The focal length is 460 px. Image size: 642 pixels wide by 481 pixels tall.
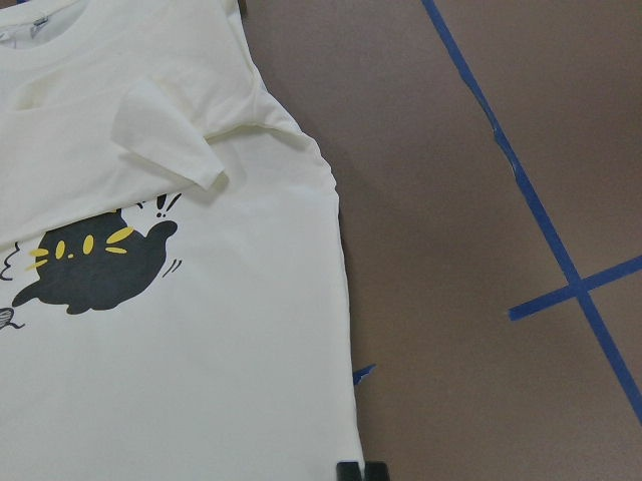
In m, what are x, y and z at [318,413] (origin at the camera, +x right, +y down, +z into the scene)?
(-0.003, 0.137, 0.364)

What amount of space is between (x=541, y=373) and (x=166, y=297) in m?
0.325

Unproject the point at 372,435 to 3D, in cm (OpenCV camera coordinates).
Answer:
(4.1, 16.0, 37.8)

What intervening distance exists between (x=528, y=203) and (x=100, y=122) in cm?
41.9

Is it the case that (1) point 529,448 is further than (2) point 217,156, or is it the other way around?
(2) point 217,156

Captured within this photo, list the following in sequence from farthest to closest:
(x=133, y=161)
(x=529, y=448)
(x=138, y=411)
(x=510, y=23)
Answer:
(x=133, y=161) → (x=510, y=23) → (x=138, y=411) → (x=529, y=448)

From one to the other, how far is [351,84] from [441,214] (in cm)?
15.2

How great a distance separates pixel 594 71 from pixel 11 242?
571mm

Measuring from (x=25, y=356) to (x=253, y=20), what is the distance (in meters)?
0.394

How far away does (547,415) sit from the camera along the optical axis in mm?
358

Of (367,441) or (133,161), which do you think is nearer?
(367,441)

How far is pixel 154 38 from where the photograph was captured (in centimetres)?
48.6

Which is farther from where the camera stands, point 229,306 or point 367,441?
point 229,306

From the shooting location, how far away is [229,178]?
440mm

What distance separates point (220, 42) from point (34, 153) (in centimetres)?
22.4

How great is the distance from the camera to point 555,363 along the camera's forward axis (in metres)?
0.364

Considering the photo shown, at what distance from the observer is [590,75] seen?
40.6cm

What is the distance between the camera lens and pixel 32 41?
514 millimetres

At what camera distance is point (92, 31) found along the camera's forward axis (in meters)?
0.504

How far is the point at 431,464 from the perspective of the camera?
36.6cm

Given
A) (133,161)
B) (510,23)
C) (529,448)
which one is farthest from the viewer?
(133,161)

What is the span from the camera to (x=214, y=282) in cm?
41.9

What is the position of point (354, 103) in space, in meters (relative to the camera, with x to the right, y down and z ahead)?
(0.030, -0.128, 0.437)
